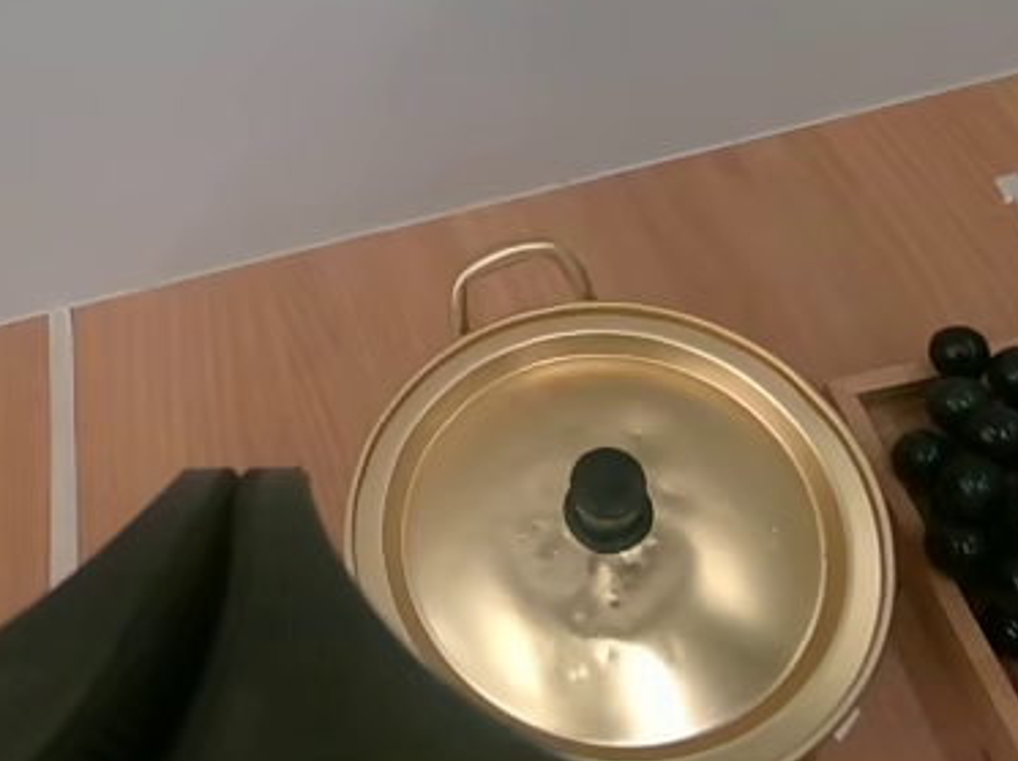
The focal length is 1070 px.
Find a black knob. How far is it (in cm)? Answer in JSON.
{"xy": [604, 492], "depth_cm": 32.1}
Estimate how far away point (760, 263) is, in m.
0.480
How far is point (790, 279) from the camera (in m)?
0.472
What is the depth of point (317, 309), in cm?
50.9
